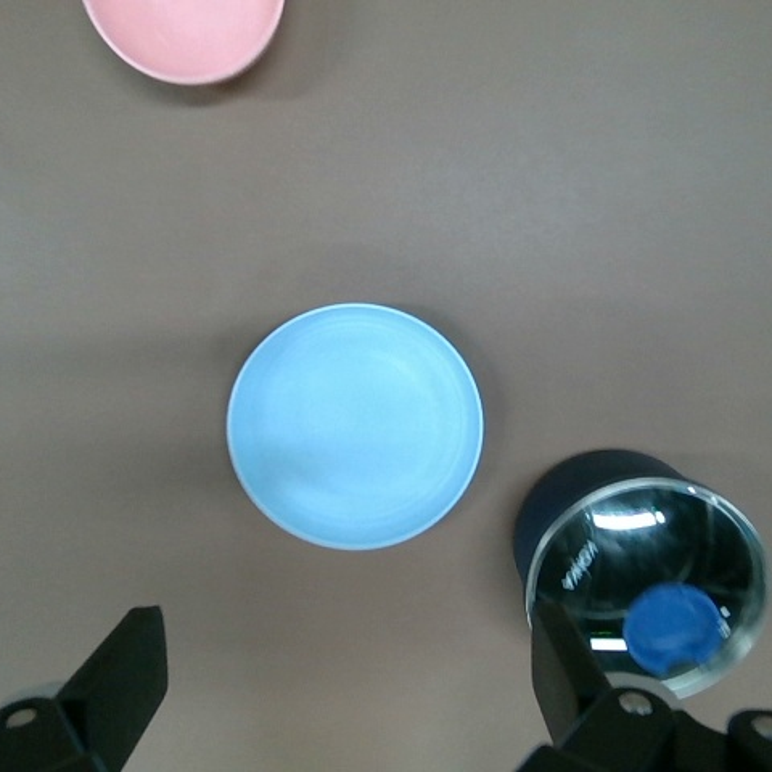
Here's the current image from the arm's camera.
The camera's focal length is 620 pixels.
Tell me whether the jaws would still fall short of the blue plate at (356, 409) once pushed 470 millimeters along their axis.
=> no
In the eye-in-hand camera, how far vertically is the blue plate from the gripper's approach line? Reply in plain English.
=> Moving 3 millimeters up aligns it.
